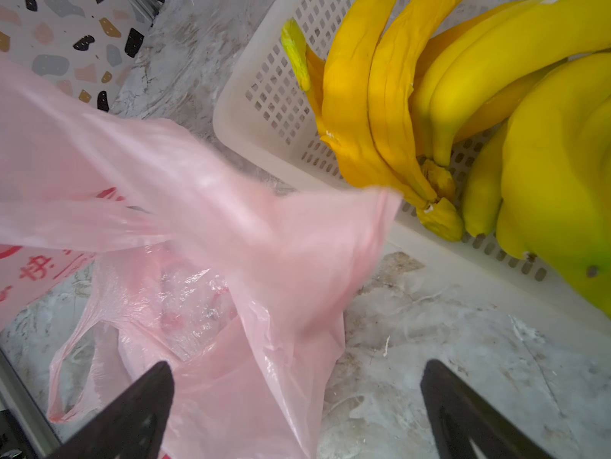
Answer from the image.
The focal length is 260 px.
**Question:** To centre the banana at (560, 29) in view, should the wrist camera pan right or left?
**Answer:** right

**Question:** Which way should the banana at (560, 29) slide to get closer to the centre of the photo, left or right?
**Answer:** left

